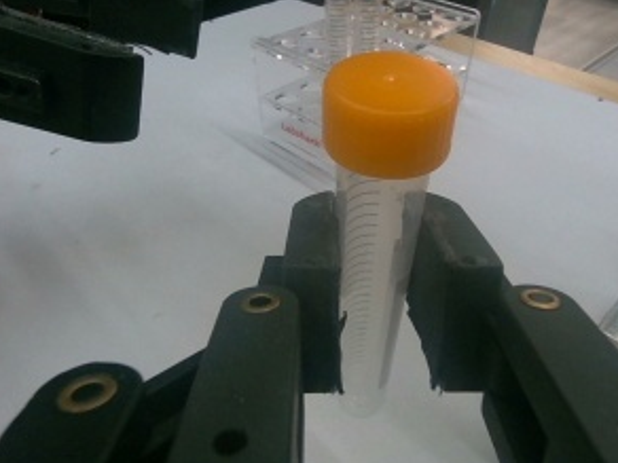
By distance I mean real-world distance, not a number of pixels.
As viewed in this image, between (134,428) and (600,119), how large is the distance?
413 mm

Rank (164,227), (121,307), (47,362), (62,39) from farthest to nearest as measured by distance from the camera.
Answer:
(164,227) > (121,307) > (47,362) > (62,39)

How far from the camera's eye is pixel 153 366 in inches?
8.20

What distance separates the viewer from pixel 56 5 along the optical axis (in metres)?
0.164

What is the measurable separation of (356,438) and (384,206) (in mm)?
139

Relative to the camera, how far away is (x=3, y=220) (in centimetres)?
28.5

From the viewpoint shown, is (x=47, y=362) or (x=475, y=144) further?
(x=475, y=144)

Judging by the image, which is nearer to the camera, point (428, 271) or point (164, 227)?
point (428, 271)

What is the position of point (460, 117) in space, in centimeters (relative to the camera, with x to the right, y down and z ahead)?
(12.3, -9.2, 36.4)

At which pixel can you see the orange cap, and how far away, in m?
[390,113], 0.058 m

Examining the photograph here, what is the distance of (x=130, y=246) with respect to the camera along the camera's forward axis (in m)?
0.265

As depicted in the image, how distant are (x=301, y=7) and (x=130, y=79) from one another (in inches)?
20.43

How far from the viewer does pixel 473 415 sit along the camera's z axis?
0.605 feet

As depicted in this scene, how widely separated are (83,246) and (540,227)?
266mm

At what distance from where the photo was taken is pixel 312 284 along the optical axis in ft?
0.253

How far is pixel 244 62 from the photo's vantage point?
0.450 m

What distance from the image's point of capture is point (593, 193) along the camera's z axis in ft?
0.945

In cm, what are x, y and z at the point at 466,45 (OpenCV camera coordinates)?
(18.7, -22.0, 53.1)
